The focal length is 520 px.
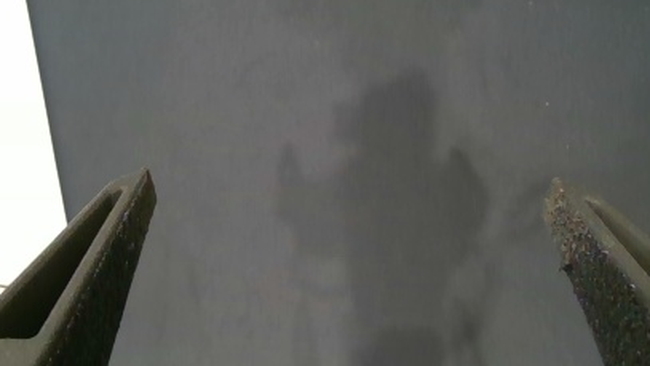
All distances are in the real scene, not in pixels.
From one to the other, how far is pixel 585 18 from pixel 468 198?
0.121 meters

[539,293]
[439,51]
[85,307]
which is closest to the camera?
[85,307]

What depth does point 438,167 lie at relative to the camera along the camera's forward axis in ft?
1.070

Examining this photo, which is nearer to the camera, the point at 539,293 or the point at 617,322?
the point at 617,322

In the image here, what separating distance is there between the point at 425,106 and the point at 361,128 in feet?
0.134

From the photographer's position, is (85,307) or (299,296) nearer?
(85,307)

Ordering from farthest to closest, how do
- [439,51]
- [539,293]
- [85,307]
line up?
[539,293]
[439,51]
[85,307]

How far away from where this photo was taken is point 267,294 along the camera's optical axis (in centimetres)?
35.6

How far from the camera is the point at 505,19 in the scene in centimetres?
30.6

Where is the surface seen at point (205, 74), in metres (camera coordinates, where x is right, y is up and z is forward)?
(-0.077, 0.069, 0.331)

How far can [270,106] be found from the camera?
331 millimetres

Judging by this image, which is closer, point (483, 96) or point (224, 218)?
point (483, 96)

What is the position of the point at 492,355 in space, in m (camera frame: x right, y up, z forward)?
(0.112, -0.116, 0.345)

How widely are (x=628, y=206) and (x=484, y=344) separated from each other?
0.405 feet

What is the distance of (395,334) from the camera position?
13.80 inches

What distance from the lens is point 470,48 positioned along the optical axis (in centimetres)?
31.1

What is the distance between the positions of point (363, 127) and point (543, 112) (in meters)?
0.107

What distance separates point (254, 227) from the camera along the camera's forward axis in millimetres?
348

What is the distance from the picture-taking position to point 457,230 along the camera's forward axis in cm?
33.2

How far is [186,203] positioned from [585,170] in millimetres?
254

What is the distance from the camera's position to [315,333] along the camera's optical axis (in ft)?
1.172

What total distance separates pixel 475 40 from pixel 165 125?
0.201 m

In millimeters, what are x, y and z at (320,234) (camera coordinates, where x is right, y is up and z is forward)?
(-4, -34, 343)
